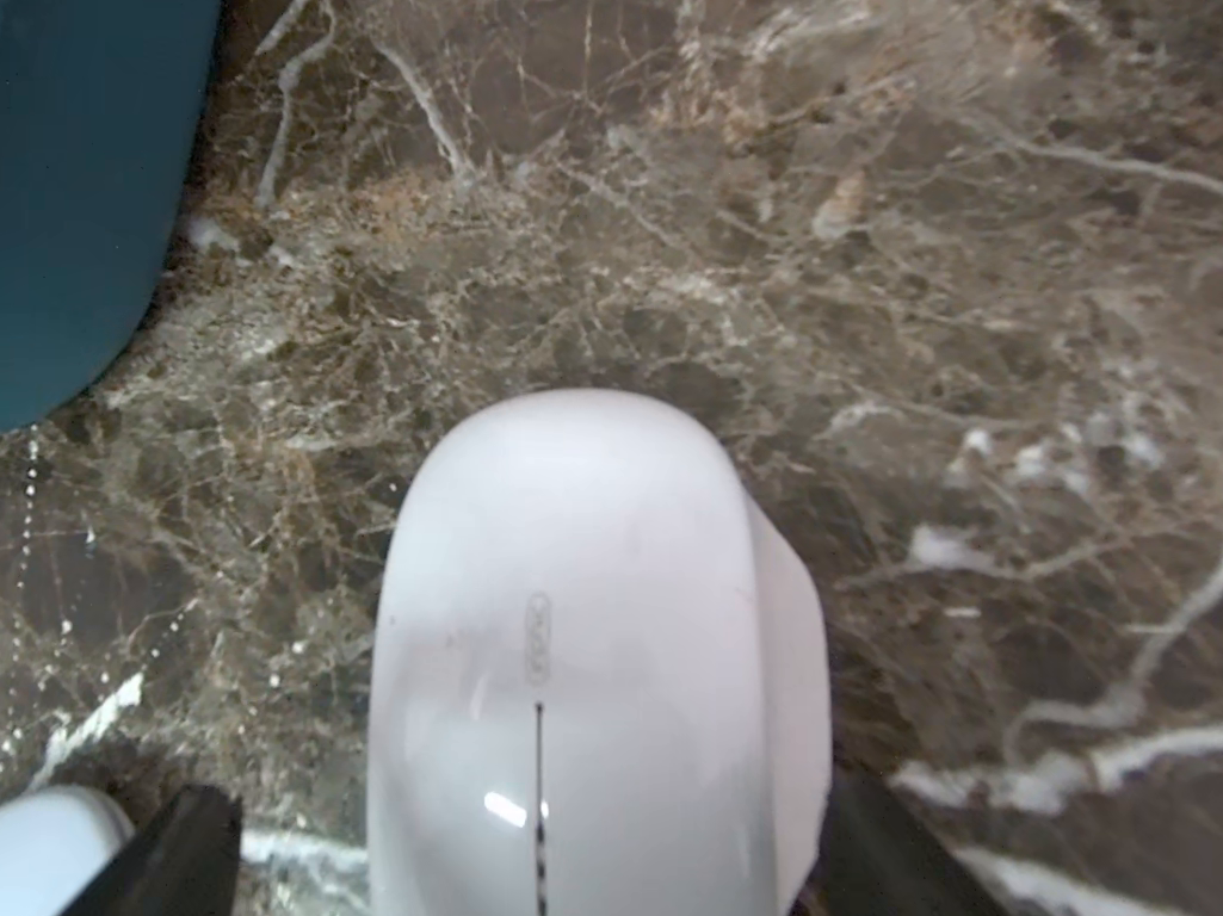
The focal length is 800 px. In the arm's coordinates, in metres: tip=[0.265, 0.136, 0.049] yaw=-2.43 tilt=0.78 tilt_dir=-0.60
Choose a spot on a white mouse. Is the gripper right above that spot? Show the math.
White mouse: pixel (594, 648)
Spot straight below the gripper: (536, 818)
Offset right in the image ≈ 0.008 m
Offset up in the image ≈ 0.020 m
Image right, in the arm's axes = (cos(yaw), sin(yaw)) = (cos(-2.43), sin(-2.43)) = (-0.757, -0.653)
Image up, in the arm's axes = (-sin(yaw), cos(yaw)) = (0.653, -0.757)
Move = offset right × image right + offset up × image up = 0.008 × (-0.757, -0.653) + 0.020 × (0.653, -0.757) = (0.007, -0.020) m
Goal = tip + move = (0.265, 0.136) + (0.007, -0.020) = (0.272, 0.116) m
Distance to move = √(0.007² + (-0.020)²) = 0.021 m
Lined up (within 0.02 m)? 0.021 ≥ 0.02, so no
